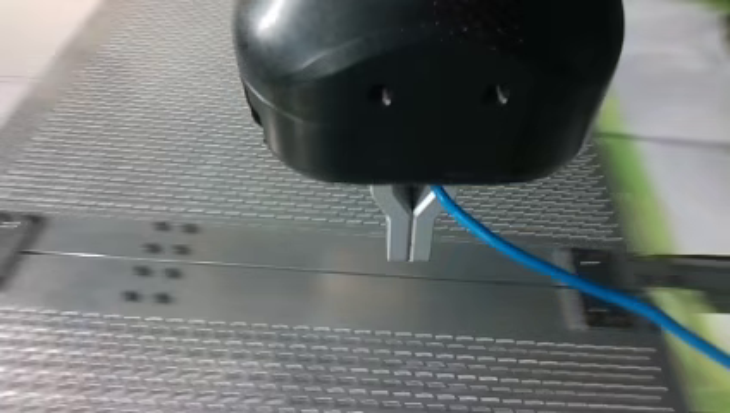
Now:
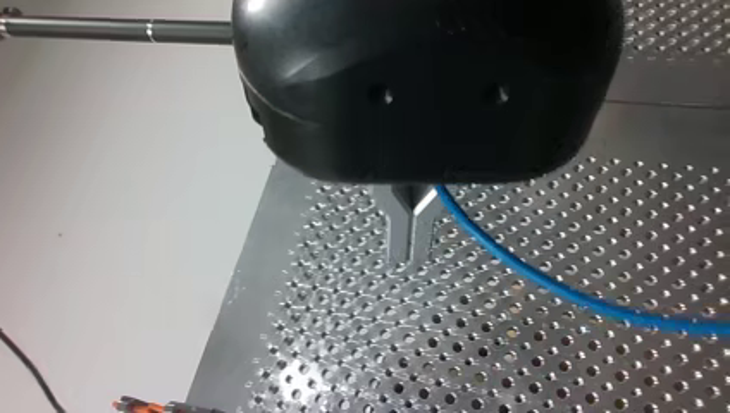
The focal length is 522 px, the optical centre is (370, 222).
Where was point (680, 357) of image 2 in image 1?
out of view
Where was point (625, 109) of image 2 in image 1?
[222, 271]
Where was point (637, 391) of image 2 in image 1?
out of view
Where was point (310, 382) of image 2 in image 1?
out of view
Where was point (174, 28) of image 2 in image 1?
out of view
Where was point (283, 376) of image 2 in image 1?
out of view
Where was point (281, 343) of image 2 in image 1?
out of view
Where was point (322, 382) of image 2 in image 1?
out of view
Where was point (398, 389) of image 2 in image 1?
out of view
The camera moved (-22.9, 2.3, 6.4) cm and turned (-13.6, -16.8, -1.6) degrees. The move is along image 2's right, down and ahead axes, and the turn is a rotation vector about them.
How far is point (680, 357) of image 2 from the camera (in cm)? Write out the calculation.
Same point in image 1: out of view, so can't triangulate
Depth by eye ≈ 38.8 cm
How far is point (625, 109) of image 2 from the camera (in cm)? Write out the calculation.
Same point in image 1: (222, 271)
Lens distortion: small
Without the rotation = (222, 271) rotated by (13.6, 16.8, 1.6) degrees = (380, 144)
Disparity in x = 380 − 625 = -245 px
Pixels from centre = 380 − 370 = 10 px
Depth = (focal length × move right − pixels from centre × move ahead) ÷ disparity = (522 × (-22.9) − 10 × 6.4) ÷ (-245) = (-11953.8 − 64) ÷ (-245) = -12017.8 ÷ (-245) = 49.1 cm
